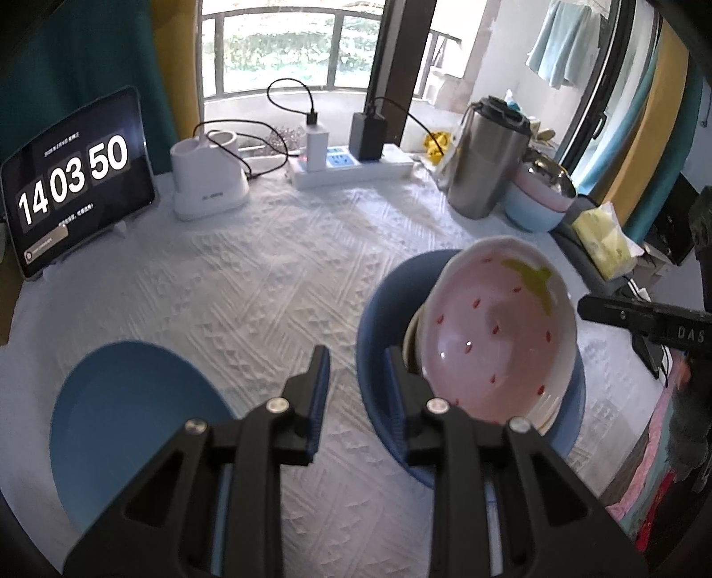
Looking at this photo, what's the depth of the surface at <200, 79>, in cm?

The depth is 20.6cm.

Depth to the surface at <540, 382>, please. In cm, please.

13.8cm from the camera.

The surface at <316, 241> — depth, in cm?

Depth: 28.3cm.

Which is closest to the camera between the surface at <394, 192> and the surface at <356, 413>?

The surface at <356, 413>, I think.

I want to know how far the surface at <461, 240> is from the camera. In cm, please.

The camera is 32.0cm from the surface at <461, 240>.

